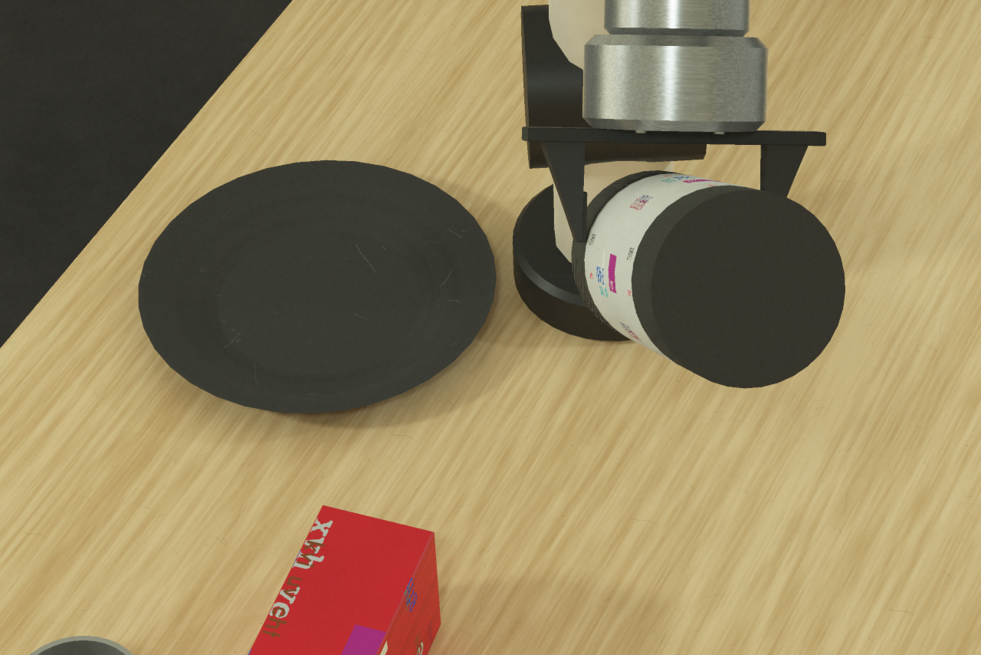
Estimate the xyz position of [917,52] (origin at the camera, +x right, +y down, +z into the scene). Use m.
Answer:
(0.283, -0.182, 1.899)

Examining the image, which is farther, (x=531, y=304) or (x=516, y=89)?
(x=516, y=89)

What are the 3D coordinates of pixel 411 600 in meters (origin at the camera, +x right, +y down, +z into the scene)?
(-0.041, 0.143, 1.505)

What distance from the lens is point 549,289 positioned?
67.28 inches

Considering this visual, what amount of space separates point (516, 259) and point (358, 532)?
27.2cm

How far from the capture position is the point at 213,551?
63.71 inches

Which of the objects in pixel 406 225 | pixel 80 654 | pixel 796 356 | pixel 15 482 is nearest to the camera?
pixel 796 356

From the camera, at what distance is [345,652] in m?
1.464

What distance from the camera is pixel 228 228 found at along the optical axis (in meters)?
1.785

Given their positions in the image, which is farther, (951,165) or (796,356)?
(951,165)

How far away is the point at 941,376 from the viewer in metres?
1.694

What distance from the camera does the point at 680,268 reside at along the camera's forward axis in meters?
1.091

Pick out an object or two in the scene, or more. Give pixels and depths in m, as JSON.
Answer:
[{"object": "plate", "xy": [316, 286], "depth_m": 1.758}]

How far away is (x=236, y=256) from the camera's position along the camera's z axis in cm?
177.7

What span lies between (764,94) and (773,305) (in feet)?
0.512

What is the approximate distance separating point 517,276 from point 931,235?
261 mm

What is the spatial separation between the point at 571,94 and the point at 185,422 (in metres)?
0.303

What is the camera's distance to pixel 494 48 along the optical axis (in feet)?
6.285
